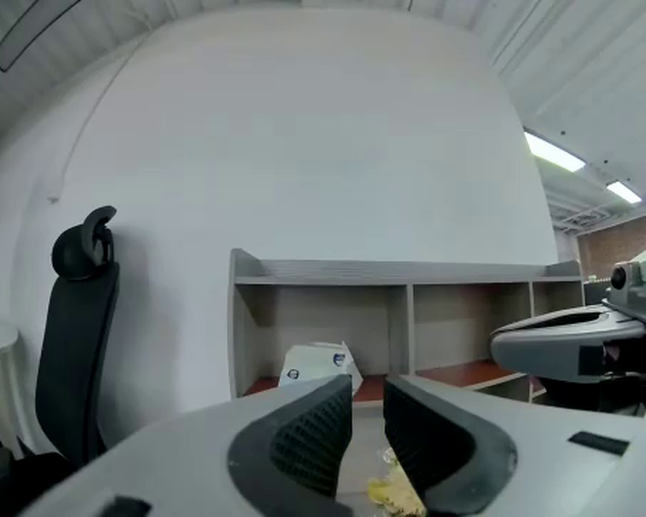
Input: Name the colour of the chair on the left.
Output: Black
Input: Give me the depth of the point at (320, 367). Report lengths in millimeters. A rough figure will do. Number only.
Output: 350
Input: Could you estimate how far the spot at pixel (355, 328) is from the camera, in millimeters? A rough figure will do. Number only.
Output: 460
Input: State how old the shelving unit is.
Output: Can't tell from the photo
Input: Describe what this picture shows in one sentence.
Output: A gripper with two dark ribbed fingers faces a grey shelving unit against a white wall, with a black high-backed chair on the left and grey equipment on the right.
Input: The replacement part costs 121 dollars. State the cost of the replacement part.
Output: The replacement part costs 121 dollars.
Input: In terms of distance from the camera, does the spot at pixel (526, 121) exceed the spot at pixel (338, 235)?
Output: yes
